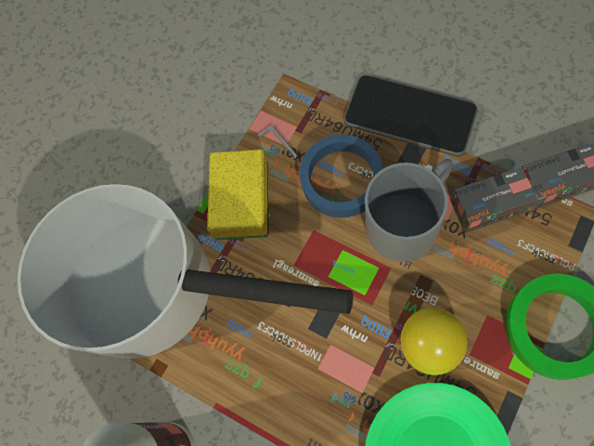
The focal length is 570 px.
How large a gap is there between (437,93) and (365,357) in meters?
0.332

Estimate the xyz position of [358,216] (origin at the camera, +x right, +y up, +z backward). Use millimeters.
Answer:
(72, 7, -657)

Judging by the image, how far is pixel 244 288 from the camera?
1.759ft

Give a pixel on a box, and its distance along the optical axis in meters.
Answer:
(540, 183), 0.604 meters

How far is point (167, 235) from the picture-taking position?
676 millimetres

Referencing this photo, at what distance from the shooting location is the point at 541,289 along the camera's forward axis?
579 mm

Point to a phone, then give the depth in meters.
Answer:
[411,115], 0.683 meters

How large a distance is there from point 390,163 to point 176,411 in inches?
14.42

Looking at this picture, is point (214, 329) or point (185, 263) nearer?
point (185, 263)

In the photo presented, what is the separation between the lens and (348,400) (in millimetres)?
593

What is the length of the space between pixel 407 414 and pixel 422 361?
6.7 centimetres

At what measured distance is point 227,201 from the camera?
0.647 m

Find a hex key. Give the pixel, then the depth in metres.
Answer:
[280, 139], 0.699 metres

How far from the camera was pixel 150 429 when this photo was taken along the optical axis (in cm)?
51.4

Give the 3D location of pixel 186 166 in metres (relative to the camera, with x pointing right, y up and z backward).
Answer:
(-0.136, 0.069, -0.709)

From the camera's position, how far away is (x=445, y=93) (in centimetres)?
69.7

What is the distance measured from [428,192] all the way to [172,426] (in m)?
0.361

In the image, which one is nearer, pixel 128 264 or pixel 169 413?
pixel 169 413

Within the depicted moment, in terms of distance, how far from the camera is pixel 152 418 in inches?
24.19
